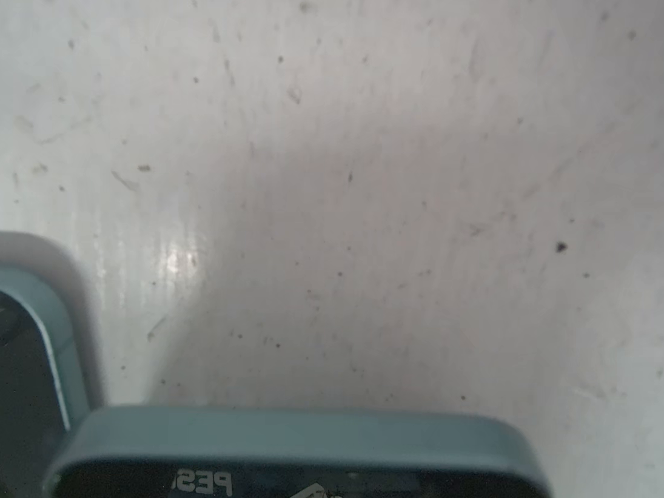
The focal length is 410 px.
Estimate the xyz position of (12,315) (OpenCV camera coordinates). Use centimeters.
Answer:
(-6.9, 1.3, 7.8)

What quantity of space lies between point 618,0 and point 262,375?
8.8cm

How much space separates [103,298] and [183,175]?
33mm

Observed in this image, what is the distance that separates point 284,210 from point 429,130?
0.093 ft

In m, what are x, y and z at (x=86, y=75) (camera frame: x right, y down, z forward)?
(-0.044, -0.029, 0.066)

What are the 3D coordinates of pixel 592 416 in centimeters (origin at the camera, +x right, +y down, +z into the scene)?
(5.3, 3.3, 9.6)

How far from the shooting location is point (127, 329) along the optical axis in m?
0.085

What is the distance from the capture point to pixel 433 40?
6.8cm

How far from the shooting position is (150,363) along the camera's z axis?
0.089 m

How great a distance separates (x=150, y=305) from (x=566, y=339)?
0.085m

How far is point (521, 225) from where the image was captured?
0.080 metres

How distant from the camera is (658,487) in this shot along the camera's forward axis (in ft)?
0.336

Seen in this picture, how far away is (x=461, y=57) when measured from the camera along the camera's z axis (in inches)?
2.73

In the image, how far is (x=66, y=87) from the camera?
6.6 cm

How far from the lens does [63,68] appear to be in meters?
0.065

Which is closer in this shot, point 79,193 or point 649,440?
point 79,193

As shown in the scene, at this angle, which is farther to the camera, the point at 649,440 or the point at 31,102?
the point at 649,440

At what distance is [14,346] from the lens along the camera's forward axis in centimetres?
8.1

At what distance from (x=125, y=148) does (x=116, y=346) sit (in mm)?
43

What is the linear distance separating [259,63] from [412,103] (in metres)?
0.027
